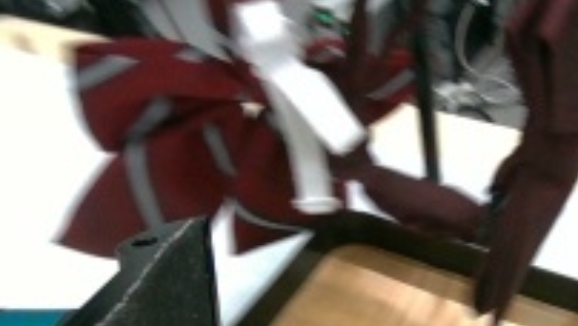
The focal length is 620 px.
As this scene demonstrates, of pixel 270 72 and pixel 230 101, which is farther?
pixel 230 101

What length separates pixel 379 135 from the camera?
398mm

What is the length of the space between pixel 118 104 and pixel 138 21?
4.068 feet

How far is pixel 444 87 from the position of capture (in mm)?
1518

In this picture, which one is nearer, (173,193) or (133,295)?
(133,295)

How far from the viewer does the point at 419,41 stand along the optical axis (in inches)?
8.50

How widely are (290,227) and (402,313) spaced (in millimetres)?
62

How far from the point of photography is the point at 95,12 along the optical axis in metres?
1.371

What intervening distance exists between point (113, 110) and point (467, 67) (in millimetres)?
1457

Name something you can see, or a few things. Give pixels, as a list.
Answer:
- dark red tie (570, 41)

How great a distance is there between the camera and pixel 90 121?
0.208 metres

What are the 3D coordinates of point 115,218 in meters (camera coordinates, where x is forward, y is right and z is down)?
(0.235, -0.061, 0.021)

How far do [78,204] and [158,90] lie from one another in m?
0.053

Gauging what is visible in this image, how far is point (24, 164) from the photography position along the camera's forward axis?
0.439 metres

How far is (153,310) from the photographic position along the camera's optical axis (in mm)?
80

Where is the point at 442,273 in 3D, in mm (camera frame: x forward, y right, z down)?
(277, 70, 51)

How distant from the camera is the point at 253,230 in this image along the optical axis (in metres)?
0.260

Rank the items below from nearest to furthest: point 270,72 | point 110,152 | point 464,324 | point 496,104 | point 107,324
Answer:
point 107,324, point 270,72, point 110,152, point 464,324, point 496,104
